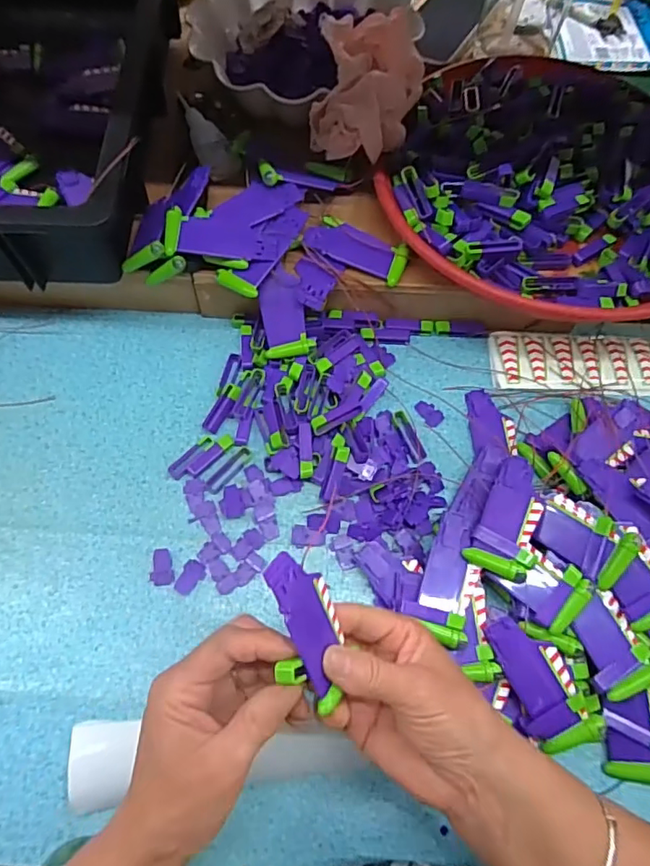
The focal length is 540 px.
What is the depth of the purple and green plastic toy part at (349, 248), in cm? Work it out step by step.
Edges: (306, 229), (405, 269)
Actual size ≈ 9.1 cm
Apparent size = sqrt((405 - 306)^2 + (269 - 229)^2) = 107 px
Depth = focal length * actual size / apparent size = 540 * 9.1 / 107 = 45.9 cm
